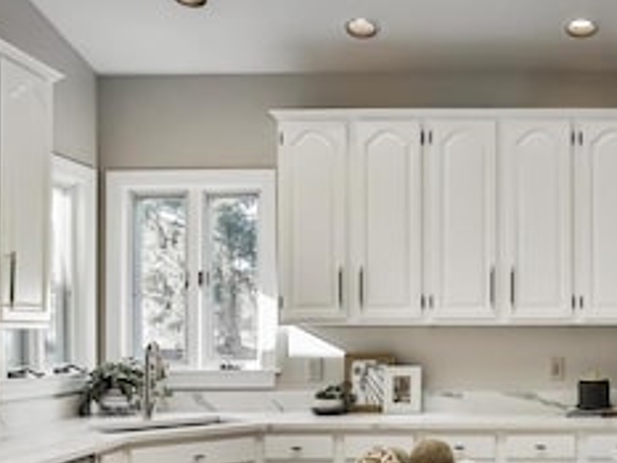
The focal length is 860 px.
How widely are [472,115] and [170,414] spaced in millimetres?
2219

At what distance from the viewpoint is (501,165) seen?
424cm

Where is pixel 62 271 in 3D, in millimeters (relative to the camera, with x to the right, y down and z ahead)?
(-1212, 228, 4865)

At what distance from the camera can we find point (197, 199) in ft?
16.4

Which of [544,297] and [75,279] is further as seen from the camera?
[75,279]

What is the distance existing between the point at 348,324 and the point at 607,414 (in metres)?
1.38

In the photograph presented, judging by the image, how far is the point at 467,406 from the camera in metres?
4.50

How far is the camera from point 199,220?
4991 mm

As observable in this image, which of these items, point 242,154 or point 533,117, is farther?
point 242,154

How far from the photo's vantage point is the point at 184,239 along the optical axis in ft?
16.5

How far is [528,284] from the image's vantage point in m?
4.15

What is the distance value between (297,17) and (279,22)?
0.36 feet

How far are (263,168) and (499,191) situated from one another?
4.45 feet

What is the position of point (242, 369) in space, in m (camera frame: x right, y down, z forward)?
(-0.34, 0.76, 4.85)

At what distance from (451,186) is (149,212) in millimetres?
1744

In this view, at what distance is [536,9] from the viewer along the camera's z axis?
4.10m

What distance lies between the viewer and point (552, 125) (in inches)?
165

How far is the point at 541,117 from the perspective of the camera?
4213 mm

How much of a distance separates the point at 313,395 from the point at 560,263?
152cm

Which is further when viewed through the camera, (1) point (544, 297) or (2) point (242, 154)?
(2) point (242, 154)

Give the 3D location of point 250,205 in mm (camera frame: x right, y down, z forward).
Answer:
(-285, -132, 4988)
